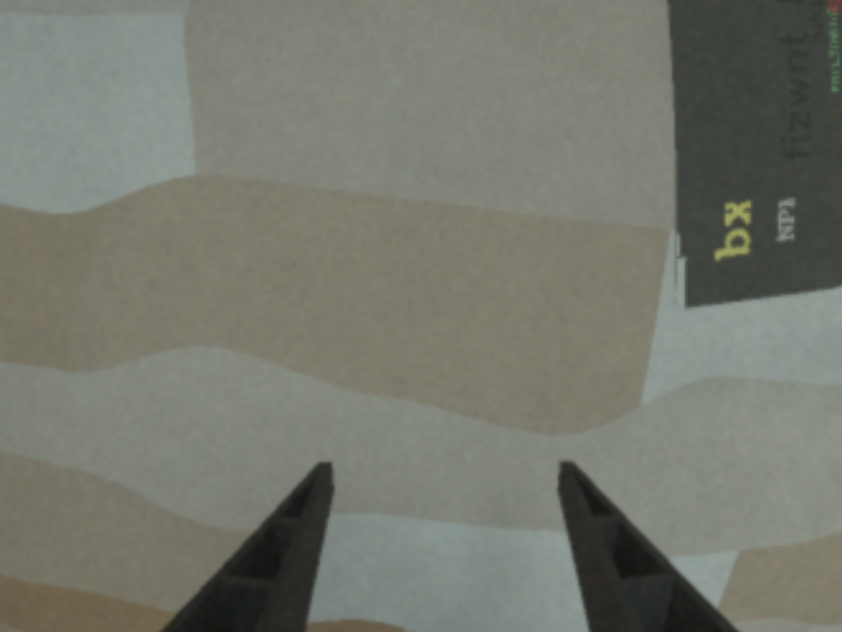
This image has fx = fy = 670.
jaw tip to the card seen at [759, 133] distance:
11 centimeters
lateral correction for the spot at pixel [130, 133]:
8 centimeters to the left
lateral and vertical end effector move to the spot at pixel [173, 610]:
9 centimeters to the left and 8 centimeters down
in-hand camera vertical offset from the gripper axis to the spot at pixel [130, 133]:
7 centimeters up
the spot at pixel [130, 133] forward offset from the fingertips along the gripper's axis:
3 centimeters
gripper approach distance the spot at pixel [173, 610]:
4 centimeters
